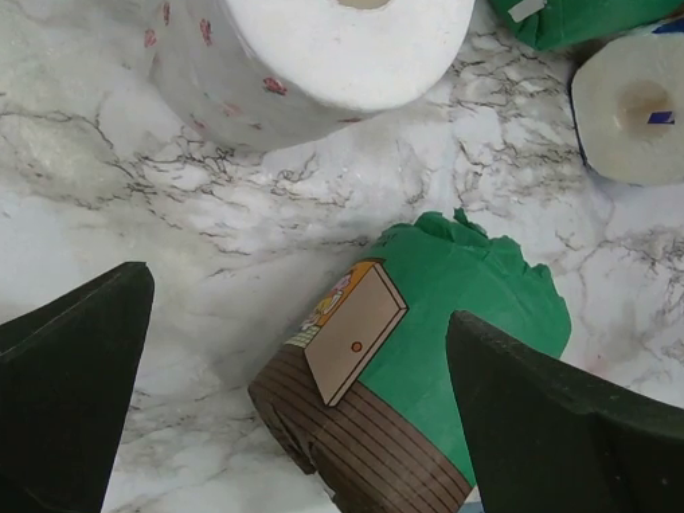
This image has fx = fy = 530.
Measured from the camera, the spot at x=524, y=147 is 383 mm away.
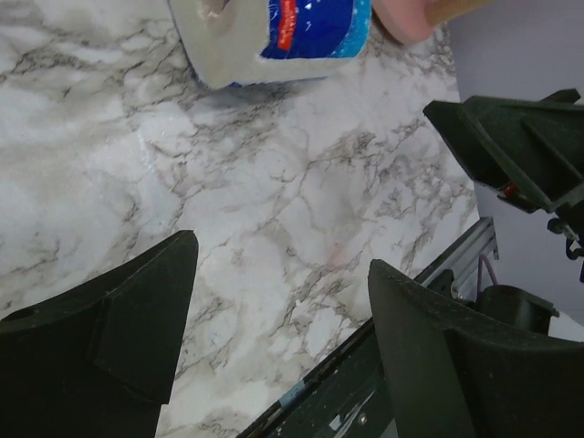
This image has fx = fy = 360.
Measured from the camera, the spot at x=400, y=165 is 492 mm away.
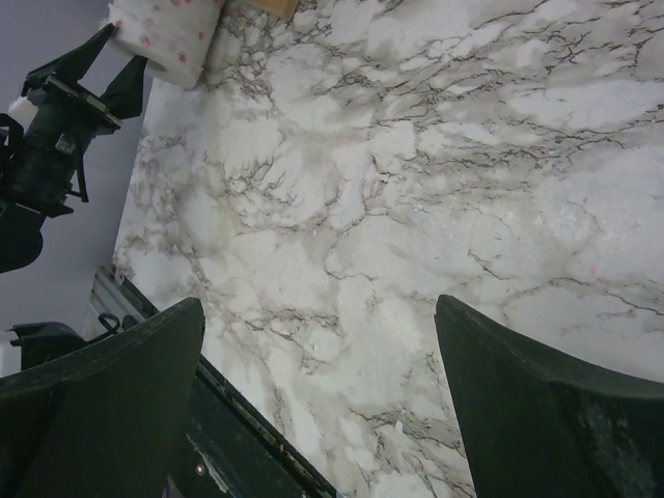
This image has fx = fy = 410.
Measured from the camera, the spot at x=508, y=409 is 85 mm away.
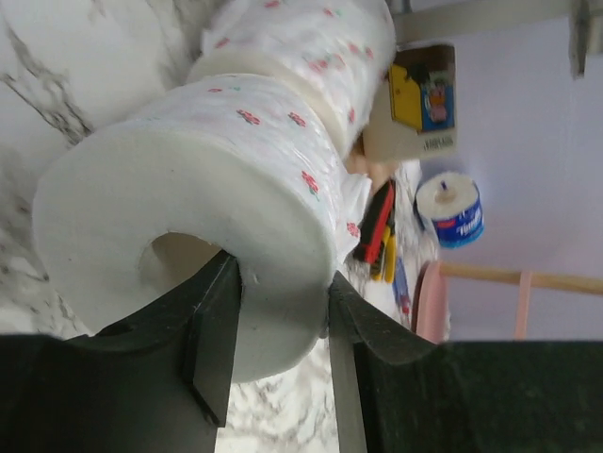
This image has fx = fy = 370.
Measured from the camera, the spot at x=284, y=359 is 146 mm away.
